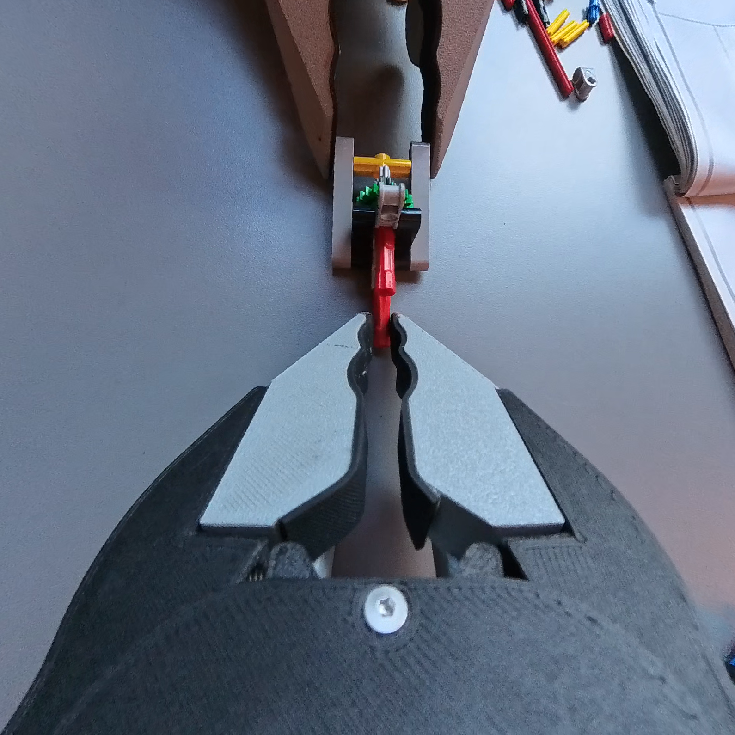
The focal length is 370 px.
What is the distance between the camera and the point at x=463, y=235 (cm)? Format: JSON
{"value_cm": 16.6}
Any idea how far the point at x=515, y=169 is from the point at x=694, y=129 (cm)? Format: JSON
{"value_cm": 8.8}
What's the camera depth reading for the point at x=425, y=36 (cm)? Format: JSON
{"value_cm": 14.1}
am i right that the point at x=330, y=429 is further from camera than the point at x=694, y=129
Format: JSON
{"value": false}
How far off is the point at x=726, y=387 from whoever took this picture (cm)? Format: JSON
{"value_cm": 16.5}
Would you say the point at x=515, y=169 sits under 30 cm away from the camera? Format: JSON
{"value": true}
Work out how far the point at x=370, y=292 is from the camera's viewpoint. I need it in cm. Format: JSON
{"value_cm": 15.6}
